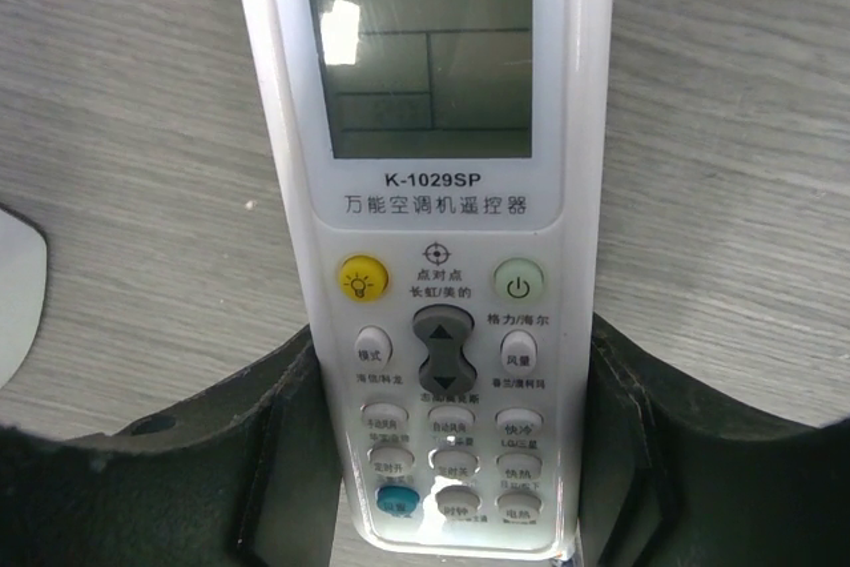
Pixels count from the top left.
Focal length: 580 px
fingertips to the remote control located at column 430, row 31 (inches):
3
